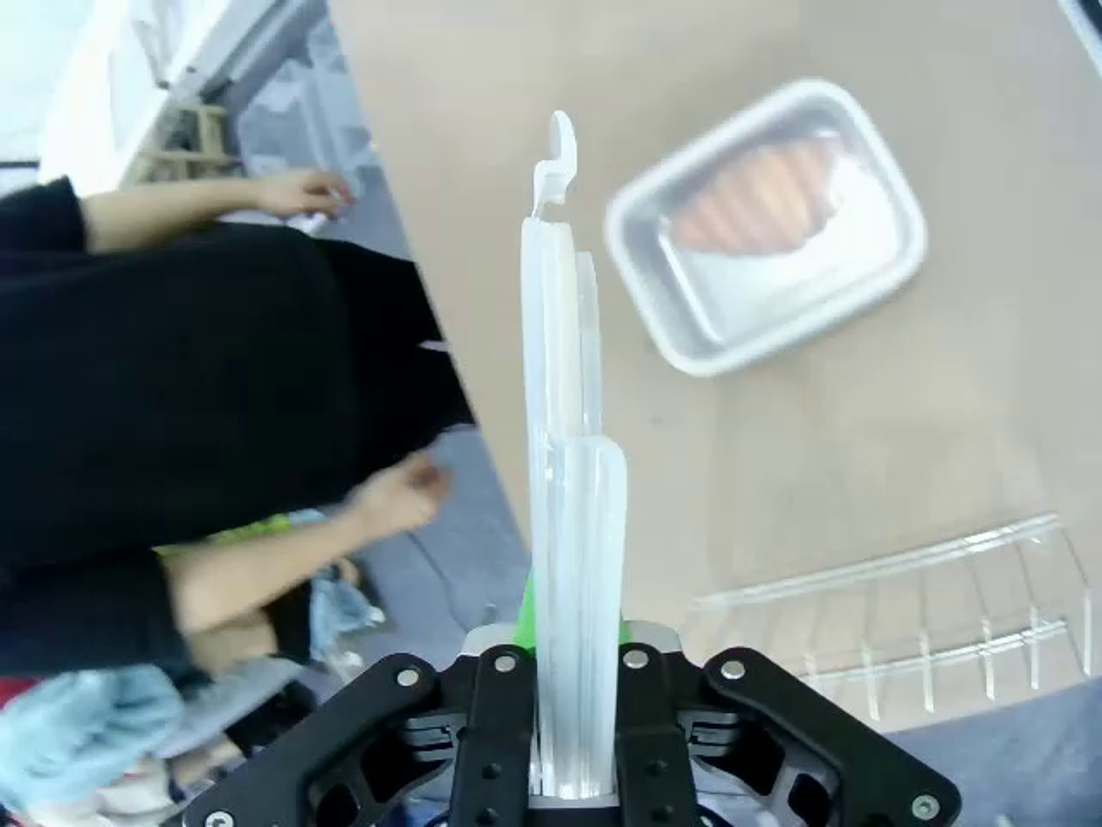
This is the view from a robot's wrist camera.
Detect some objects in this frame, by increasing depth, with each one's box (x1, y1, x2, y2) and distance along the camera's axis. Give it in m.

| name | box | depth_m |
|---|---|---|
| clear plastic bin | [606, 79, 926, 376] | 0.367 |
| brown croissant | [670, 134, 845, 255] | 0.367 |
| white wire rack | [694, 513, 1093, 722] | 0.373 |
| clear plastic bin | [306, 19, 377, 190] | 1.662 |
| clear plastic bin | [236, 60, 336, 177] | 1.822 |
| light blue cloth | [310, 575, 375, 662] | 1.965 |

